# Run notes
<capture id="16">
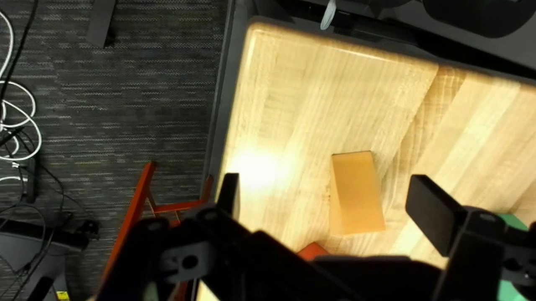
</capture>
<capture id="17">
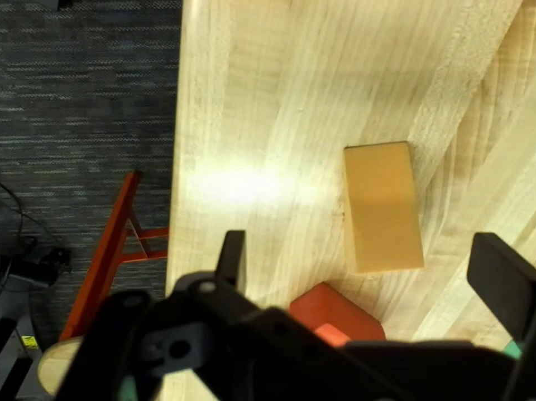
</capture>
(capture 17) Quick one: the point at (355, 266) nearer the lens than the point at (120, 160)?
yes
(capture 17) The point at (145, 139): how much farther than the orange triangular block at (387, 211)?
~106.6 cm
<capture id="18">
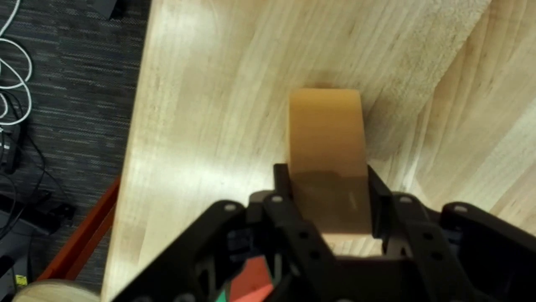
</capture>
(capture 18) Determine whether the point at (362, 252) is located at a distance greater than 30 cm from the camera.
no
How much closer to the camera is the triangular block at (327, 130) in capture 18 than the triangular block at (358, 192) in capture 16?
12.5 cm
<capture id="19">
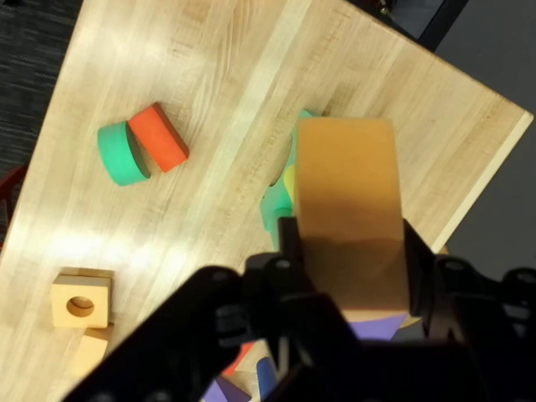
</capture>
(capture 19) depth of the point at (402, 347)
~9.4 cm
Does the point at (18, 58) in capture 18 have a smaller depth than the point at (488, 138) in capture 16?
no
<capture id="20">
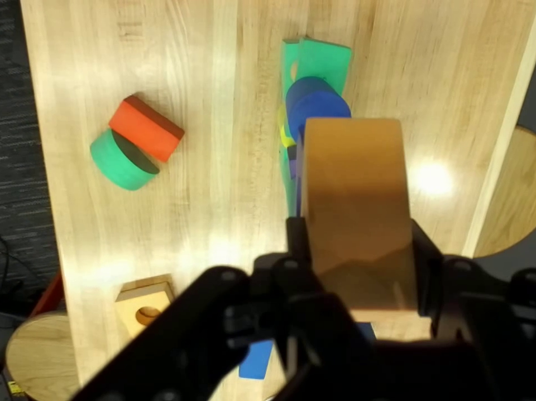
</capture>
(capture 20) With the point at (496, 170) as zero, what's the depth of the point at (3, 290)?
~110.5 cm
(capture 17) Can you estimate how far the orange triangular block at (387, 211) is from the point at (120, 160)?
~124.1 cm
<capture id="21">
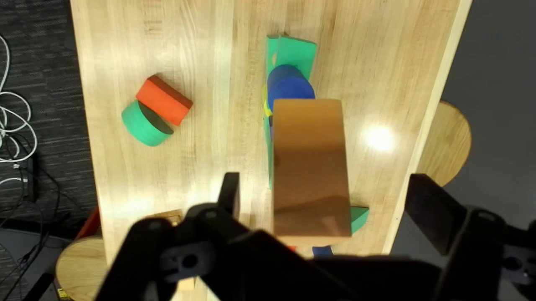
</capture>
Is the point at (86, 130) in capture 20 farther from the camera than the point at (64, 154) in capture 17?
no
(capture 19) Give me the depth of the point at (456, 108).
~56.5 cm
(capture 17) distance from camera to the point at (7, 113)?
~121.9 cm
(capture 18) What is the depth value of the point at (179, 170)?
~20.4 cm
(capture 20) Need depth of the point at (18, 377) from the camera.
~106.2 cm
